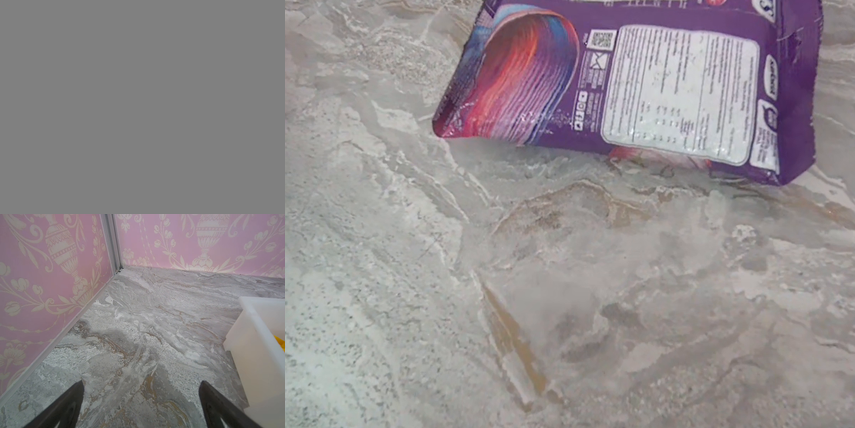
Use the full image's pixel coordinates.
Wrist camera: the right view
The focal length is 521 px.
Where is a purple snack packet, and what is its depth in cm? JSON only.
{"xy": [633, 63], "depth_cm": 22.5}
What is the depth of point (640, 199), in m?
0.23
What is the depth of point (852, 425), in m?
0.18
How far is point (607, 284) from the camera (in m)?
0.21
